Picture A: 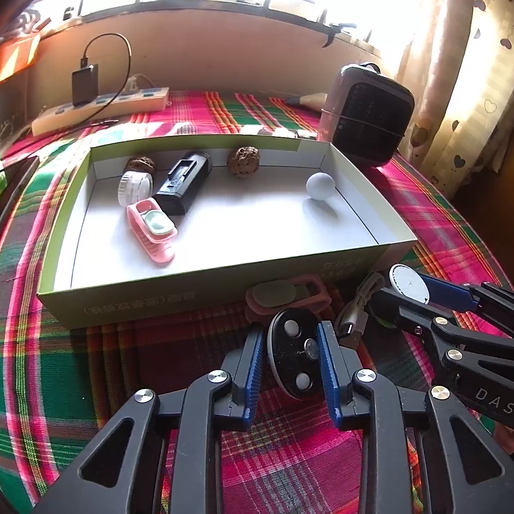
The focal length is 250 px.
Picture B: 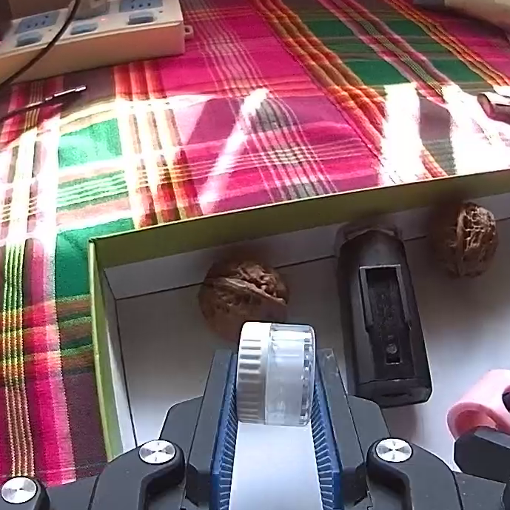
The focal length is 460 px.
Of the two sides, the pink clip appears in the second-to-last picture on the left.
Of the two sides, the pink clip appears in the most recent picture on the right.
